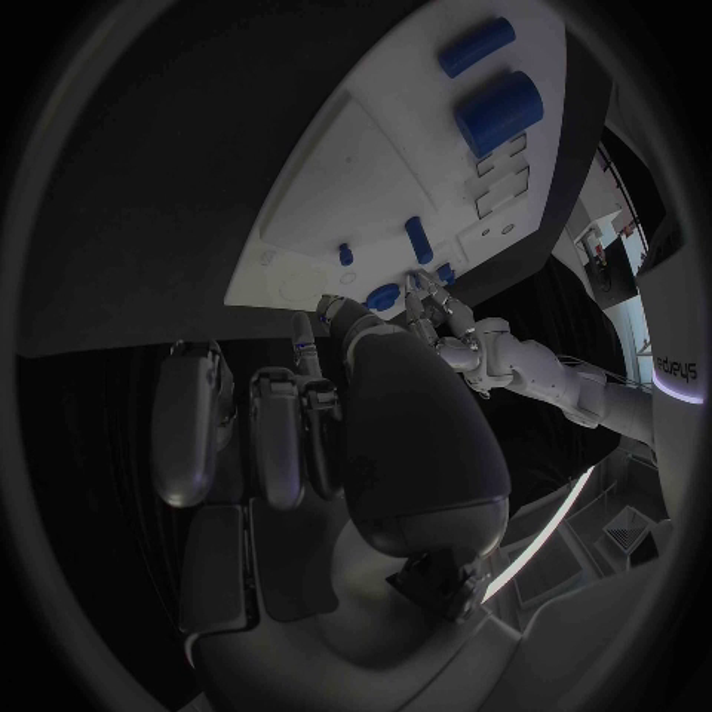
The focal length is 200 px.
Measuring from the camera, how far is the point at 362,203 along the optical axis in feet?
0.457

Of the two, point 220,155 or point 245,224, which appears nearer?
point 220,155

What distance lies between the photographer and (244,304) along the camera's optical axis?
22.6cm

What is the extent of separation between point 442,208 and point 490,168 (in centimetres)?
6.5

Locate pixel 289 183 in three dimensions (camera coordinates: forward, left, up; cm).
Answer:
(10.6, 3.9, 8.8)

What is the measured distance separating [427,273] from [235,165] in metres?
0.293

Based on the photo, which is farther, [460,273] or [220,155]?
[460,273]

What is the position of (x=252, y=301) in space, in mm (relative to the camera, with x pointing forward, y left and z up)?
(227, 121, 53)

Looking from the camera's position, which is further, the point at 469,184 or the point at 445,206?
the point at 445,206

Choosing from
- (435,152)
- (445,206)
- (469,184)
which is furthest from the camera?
(445,206)

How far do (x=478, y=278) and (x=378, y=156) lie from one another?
17.64 inches

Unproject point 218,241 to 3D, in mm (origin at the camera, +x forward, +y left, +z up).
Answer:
(139, 112, 78)

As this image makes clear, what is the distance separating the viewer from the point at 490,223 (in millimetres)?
211

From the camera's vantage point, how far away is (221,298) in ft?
0.670

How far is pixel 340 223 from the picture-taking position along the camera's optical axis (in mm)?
151

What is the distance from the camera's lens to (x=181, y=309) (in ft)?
0.600

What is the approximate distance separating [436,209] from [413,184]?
7.2cm

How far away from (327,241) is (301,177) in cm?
6.3

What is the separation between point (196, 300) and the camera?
7.27 inches

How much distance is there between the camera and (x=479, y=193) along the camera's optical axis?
0.146 m

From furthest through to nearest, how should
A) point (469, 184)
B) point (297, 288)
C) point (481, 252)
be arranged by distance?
point (481, 252), point (297, 288), point (469, 184)

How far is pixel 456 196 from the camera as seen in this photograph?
0.170 metres

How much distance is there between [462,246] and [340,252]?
20.4 centimetres
